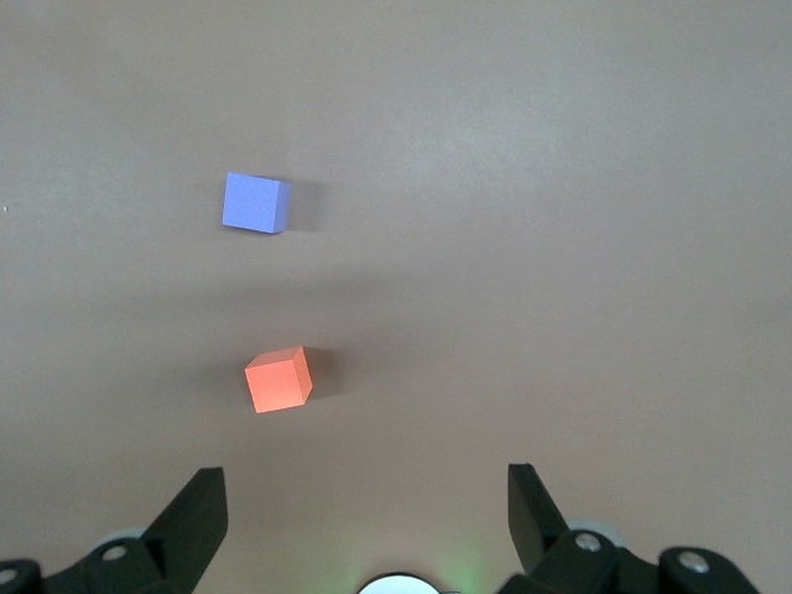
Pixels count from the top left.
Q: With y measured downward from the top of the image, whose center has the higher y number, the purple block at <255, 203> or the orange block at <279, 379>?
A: the orange block
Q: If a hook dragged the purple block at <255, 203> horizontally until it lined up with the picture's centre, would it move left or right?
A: right
